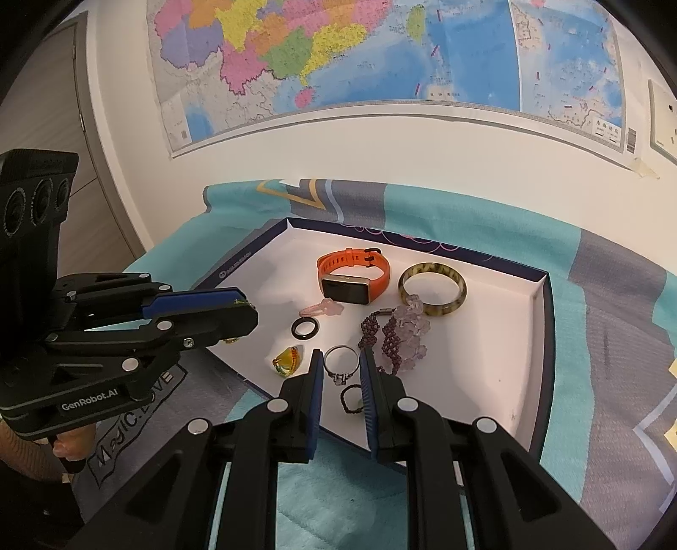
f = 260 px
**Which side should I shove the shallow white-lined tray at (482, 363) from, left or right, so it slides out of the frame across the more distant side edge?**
right

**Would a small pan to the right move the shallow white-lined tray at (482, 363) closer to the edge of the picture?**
no

